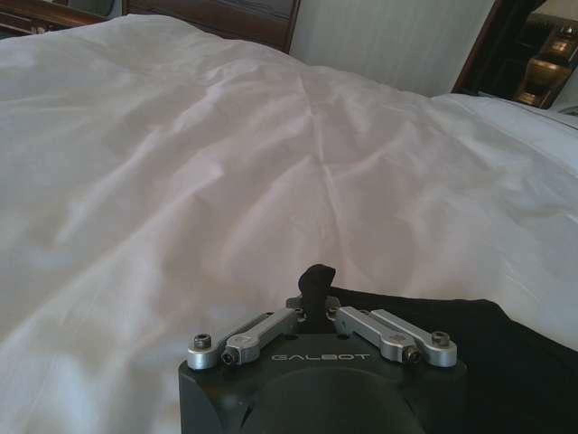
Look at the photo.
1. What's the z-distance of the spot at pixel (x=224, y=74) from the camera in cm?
71
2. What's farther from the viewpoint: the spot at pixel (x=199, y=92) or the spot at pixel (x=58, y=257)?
spot at pixel (x=199, y=92)
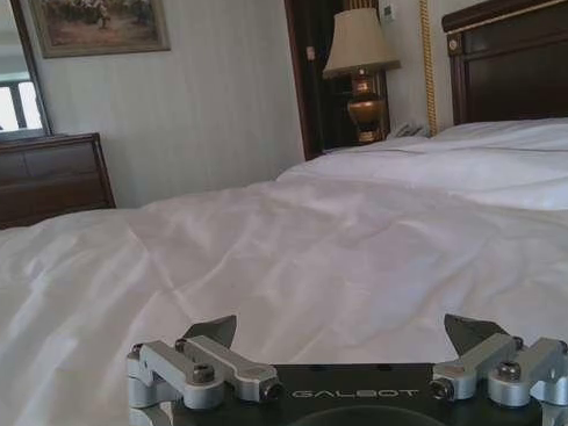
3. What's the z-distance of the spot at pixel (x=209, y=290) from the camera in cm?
57
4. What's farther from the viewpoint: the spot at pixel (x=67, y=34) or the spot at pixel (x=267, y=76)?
spot at pixel (x=267, y=76)
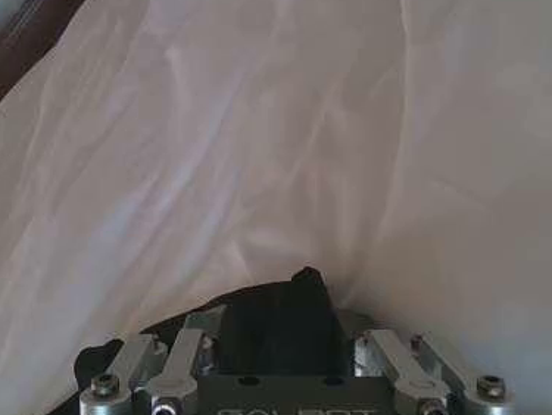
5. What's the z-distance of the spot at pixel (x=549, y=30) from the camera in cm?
19
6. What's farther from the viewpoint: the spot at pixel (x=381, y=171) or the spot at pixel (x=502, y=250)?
spot at pixel (x=381, y=171)
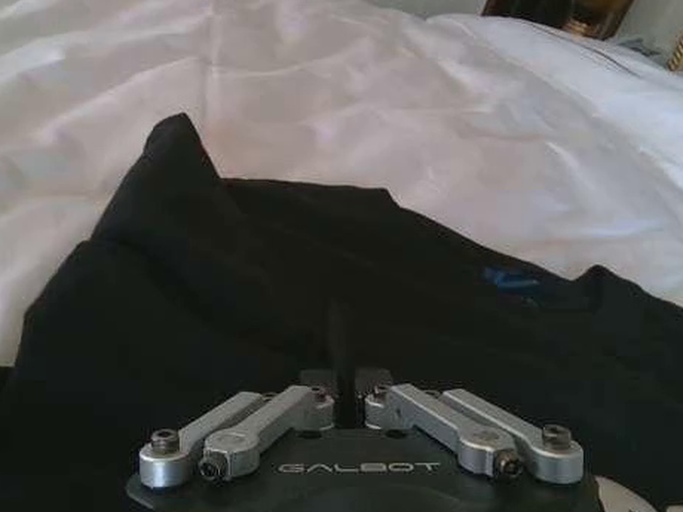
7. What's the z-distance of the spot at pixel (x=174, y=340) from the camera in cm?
23
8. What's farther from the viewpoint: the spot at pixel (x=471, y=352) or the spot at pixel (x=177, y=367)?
spot at pixel (x=471, y=352)
